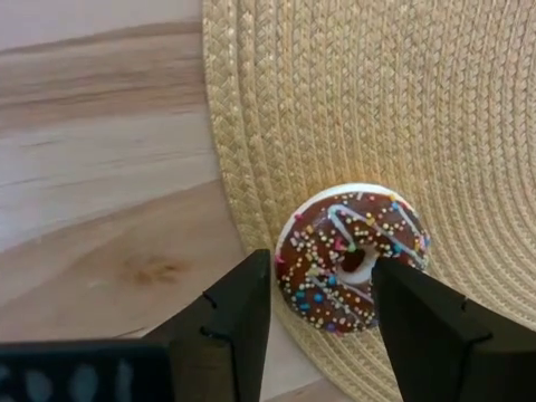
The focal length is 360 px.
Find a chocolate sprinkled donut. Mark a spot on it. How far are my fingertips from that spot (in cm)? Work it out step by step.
Where the fingertips would meet: pixel (326, 268), depth ≈ 11.0 cm
Chocolate sprinkled donut: pixel (353, 225), depth ≈ 9.9 cm
Ahead = object depth - fingertip depth = 9.9 - 11.0 = -1.1 cm
Right of the fingertips ≈ 0.6 cm
Down from the fingertips ≈ -1.3 cm
Total distance = √(ahead² + right² + down²) = √((-1.1)² + 0.6² + (-1.3)²) = 1.8 cm
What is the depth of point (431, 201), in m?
0.127
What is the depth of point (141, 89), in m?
0.094
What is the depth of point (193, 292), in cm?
11.4
